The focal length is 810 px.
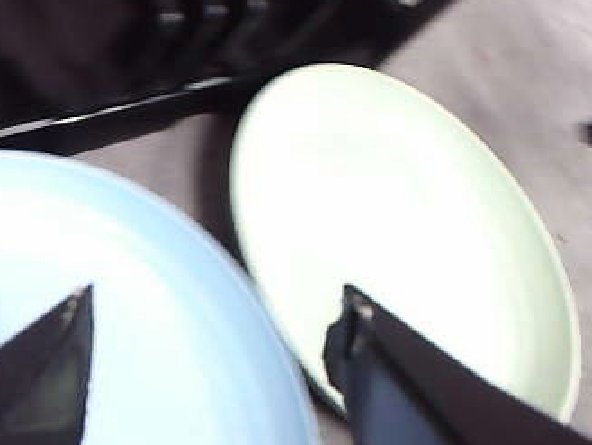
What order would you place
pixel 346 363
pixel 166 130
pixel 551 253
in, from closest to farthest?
pixel 346 363
pixel 166 130
pixel 551 253

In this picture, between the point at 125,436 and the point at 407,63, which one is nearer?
the point at 125,436

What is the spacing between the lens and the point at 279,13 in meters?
0.375

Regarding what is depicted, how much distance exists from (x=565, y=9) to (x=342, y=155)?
338 mm

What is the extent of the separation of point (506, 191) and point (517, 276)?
46 mm

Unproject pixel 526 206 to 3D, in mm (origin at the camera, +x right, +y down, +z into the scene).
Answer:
(123, -10, 456)

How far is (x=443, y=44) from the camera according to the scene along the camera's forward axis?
53.2 centimetres

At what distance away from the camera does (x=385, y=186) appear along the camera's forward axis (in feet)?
1.406

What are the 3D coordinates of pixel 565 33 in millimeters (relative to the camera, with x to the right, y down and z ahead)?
(206, -146, 642)

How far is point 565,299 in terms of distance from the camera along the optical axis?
1.427 ft

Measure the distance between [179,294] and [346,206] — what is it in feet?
0.382

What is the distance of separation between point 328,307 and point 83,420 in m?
0.247

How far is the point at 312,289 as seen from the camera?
0.366 metres

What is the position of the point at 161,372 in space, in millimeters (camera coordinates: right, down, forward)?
(-50, 55, 304)

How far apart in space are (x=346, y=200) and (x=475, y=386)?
0.307 m

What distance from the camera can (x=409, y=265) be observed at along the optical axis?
16.19 inches

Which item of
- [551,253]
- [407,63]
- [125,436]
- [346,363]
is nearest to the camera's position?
[346,363]

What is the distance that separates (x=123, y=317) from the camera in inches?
12.01

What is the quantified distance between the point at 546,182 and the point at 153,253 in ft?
0.976

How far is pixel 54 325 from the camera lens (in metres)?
0.113

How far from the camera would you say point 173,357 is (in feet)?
1.015

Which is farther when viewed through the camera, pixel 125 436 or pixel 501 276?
pixel 501 276

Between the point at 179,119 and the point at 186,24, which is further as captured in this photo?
the point at 179,119
